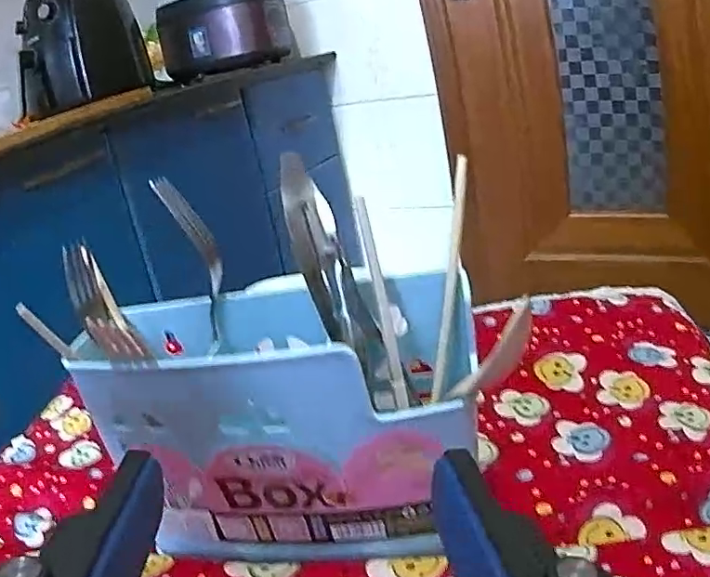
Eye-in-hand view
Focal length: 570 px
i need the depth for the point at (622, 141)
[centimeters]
122.1 centimeters
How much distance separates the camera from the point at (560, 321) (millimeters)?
443 millimeters
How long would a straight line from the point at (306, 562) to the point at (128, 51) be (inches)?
41.6 inches
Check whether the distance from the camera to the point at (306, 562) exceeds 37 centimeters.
nope
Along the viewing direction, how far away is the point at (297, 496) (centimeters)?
25.2 centimeters
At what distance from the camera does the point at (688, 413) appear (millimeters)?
323 millimeters
